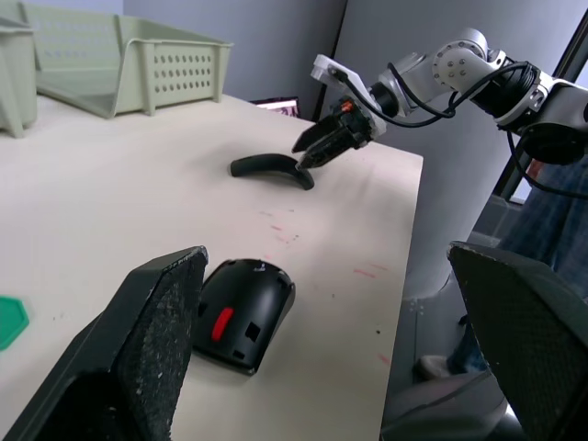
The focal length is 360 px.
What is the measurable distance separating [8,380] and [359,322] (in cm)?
20.9

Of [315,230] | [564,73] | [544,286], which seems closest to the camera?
[544,286]

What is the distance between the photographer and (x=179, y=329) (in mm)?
82

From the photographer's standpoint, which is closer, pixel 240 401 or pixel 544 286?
pixel 544 286

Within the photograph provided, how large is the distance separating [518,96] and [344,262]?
10.70 inches

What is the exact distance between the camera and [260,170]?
457 millimetres

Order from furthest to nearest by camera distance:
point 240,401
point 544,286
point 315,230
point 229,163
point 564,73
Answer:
point 564,73 → point 229,163 → point 315,230 → point 240,401 → point 544,286

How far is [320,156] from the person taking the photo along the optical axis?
0.430 meters

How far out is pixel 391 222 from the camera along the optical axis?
0.431 m

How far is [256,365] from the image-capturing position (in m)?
0.201

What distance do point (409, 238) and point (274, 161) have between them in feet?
0.620

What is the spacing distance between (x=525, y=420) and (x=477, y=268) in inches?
1.32

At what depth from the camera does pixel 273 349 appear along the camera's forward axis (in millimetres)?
230

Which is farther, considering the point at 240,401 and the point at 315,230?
the point at 315,230

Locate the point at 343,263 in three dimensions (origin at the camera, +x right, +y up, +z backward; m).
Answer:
(0.043, -0.036, -0.333)

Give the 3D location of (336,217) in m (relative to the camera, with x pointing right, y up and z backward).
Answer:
(0.046, 0.008, -0.411)

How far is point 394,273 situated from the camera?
0.336m

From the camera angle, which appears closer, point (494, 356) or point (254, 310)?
point (494, 356)

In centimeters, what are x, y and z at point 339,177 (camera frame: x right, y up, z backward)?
(6.2, 6.7, -52.0)

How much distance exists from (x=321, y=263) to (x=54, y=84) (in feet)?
1.761

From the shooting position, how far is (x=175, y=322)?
0.080m

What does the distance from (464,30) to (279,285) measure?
361 mm

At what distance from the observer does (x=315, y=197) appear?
44.3 cm
